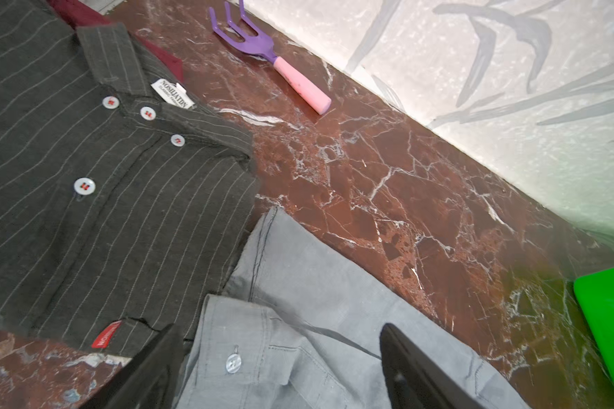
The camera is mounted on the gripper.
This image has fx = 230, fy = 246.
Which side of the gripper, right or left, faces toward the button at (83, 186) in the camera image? Left.
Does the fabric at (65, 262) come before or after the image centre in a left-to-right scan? Before.
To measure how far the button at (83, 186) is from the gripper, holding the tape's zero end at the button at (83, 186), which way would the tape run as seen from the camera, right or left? Right.
